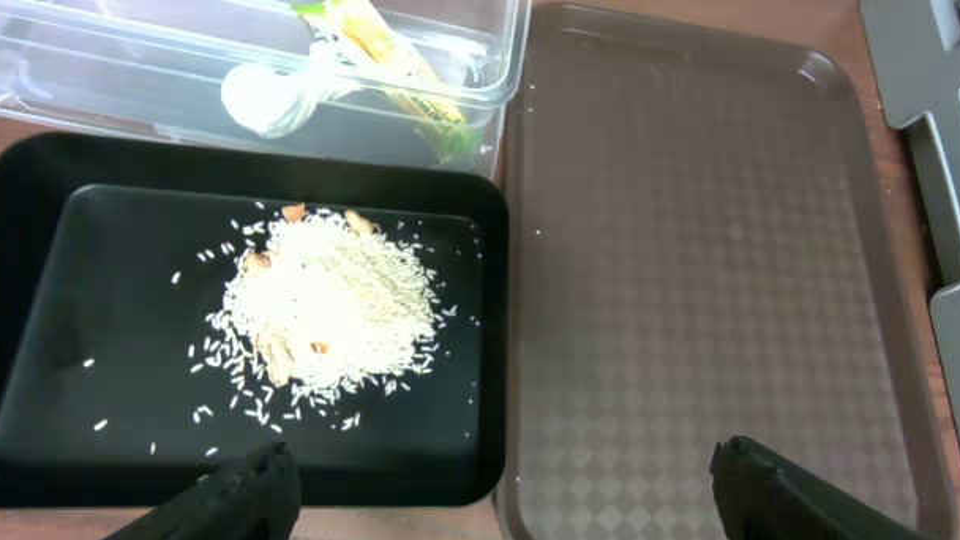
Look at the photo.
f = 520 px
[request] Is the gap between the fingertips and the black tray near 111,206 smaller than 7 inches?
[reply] No.
